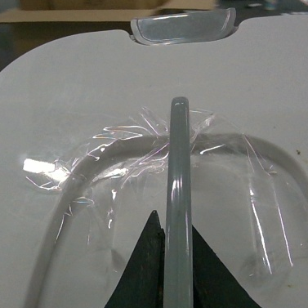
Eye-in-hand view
Q: Does the spot at pixel (71, 95) appear deeper in the image than the spot at pixel (146, 169)? Answer in JSON.
A: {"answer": true}
Q: I'd like the distance from the camera to the spot at pixel (292, 177). (in cm) Answer in JSON.
A: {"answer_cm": 12.8}
Q: How far does the camera sit from the spot at pixel (130, 265)? (in cm) Answer in JSON.
A: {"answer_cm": 7.4}
Q: Q: distance between the spot at pixel (282, 287) and the spot at pixel (185, 184)? (in cm) Answer in JSON.
A: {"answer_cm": 4.9}
